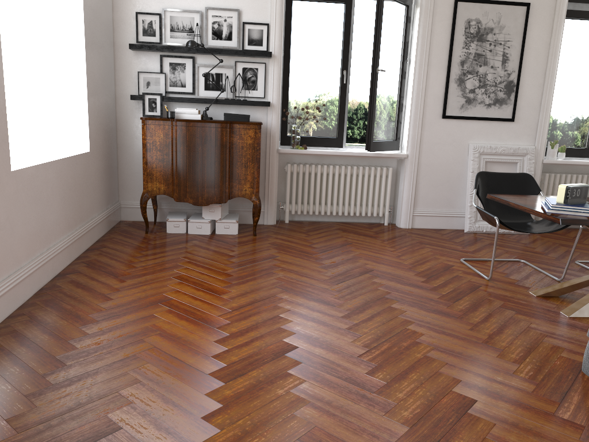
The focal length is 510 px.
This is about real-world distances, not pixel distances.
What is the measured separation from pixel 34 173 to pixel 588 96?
250 inches

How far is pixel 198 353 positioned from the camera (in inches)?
111

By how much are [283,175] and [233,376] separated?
4086mm

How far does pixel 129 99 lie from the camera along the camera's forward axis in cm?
568

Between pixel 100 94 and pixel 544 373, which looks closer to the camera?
pixel 544 373

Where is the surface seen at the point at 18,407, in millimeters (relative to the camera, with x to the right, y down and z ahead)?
(-1212, 769, 2242)

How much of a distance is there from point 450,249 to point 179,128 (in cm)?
305

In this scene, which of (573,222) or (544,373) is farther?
(573,222)

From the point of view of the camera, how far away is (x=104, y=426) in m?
2.14

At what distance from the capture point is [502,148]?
611 cm

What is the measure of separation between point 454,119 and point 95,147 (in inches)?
158

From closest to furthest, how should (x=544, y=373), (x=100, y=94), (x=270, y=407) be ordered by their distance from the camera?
(x=270, y=407)
(x=544, y=373)
(x=100, y=94)

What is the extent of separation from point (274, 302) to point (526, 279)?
2.31 m

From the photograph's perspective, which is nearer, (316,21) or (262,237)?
(262,237)

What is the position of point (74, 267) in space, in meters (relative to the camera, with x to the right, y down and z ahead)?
(-1.81, 0.29, 4.19)

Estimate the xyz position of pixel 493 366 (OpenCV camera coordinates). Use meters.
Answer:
(1.10, 0.74, 2.82)

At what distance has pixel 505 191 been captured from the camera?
4.74 m

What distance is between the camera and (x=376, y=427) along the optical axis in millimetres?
2214

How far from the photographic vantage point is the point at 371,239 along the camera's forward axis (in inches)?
222

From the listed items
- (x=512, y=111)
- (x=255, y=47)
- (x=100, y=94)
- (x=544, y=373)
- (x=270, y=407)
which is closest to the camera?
(x=270, y=407)

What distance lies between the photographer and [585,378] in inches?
108

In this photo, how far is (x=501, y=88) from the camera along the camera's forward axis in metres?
6.00

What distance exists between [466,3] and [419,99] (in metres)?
1.16
